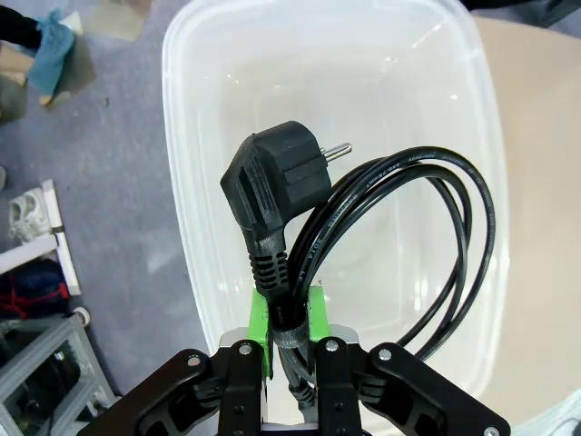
what is distance of the tub at column 408, row 91 to the camera
10.4 inches.
Tell me how far into the scene the point at column 142, row 341 sits, measured from the camera.
49.9 inches.
Find the distance between the point at column 151, row 110 and the camera.
43.8 inches.
Could you estimate how far the point at column 411, row 15 is from the camera?
7.6 inches.
the point at column 175, row 287 further from lens than the point at column 262, row 84
True or false?
True.
Depth to the point at column 519, row 281, please.
13.1 inches.
How much distance separates the camera from the point at column 43, row 336?
37.0 inches.
